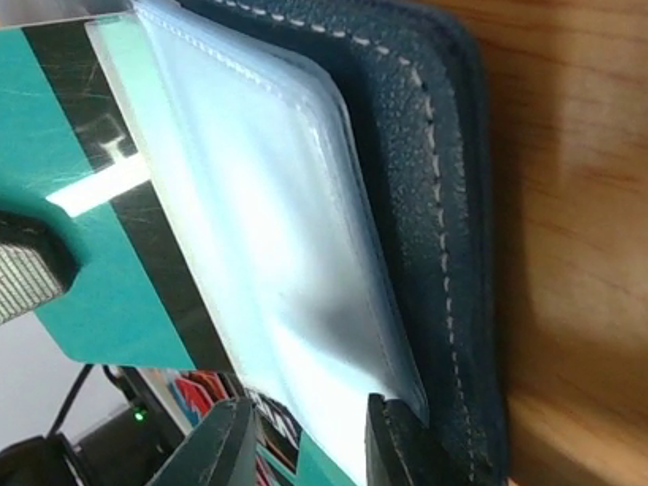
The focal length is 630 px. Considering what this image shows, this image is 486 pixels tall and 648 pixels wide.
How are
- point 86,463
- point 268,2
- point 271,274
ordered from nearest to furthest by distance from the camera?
point 268,2 < point 271,274 < point 86,463

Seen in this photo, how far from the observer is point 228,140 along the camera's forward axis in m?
0.081

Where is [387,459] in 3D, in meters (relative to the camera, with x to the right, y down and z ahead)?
(0.008, 0.026, 0.076)

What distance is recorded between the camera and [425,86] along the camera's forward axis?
5.3 centimetres

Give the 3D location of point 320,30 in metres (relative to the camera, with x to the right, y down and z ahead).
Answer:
(0.000, -0.021, 0.060)

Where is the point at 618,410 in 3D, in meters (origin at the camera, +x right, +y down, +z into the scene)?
(0.029, 0.016, 0.062)

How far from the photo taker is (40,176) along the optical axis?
0.370 feet

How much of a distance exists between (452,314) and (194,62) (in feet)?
0.144

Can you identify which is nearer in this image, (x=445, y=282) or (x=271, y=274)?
(x=445, y=282)

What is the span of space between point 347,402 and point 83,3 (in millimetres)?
78

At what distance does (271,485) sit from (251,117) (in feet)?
0.699

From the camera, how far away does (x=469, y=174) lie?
0.183 ft

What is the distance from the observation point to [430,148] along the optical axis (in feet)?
0.184

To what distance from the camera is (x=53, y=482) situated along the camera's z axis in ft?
1.516

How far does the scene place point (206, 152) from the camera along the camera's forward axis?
0.297 ft

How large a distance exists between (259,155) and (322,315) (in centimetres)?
2.5

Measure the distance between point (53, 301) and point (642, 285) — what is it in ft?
0.395

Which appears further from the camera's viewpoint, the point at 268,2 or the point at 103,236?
the point at 103,236

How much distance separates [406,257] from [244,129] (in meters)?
0.025

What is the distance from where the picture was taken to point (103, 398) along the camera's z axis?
82.8 cm

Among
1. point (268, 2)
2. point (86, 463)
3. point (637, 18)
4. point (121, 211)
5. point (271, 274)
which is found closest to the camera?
point (637, 18)

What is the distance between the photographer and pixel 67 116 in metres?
0.103

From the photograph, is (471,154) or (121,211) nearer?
(471,154)
